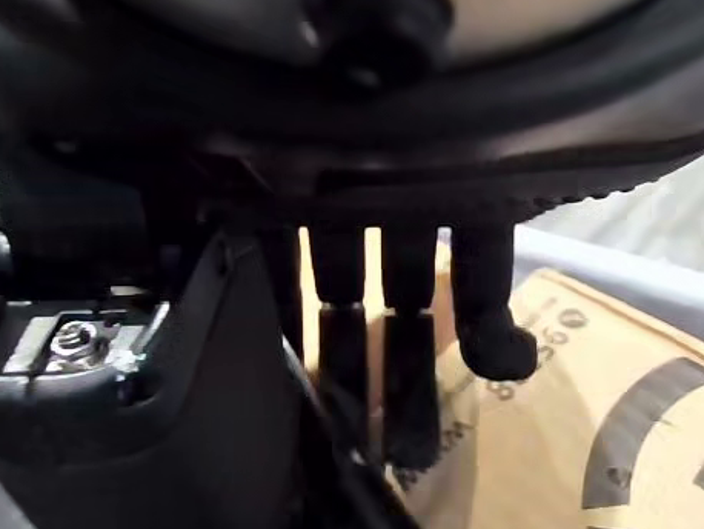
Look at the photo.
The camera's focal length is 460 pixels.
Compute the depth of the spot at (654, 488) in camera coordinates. Somewhere near 12.0 centimeters.
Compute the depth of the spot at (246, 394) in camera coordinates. Somewhere near 5.9 centimeters.
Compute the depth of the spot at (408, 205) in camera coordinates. Somewhere near 6.8 centimeters.
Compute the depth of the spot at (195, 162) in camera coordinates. Somewhere near 5.6 centimeters.
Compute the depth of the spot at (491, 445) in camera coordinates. Somewhere near 13.4 centimeters.
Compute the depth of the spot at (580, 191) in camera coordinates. Somewhere near 7.1 centimeters.
